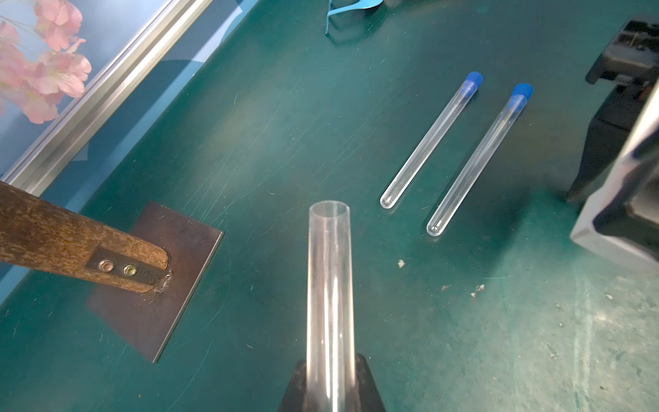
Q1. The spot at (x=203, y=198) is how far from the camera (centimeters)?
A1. 31.6

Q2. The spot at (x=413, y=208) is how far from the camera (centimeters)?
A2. 23.7

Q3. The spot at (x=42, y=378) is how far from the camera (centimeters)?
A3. 27.8

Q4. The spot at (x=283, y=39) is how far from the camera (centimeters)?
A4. 39.9

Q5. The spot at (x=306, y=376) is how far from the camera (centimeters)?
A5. 7.6

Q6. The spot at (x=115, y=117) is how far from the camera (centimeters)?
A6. 38.3

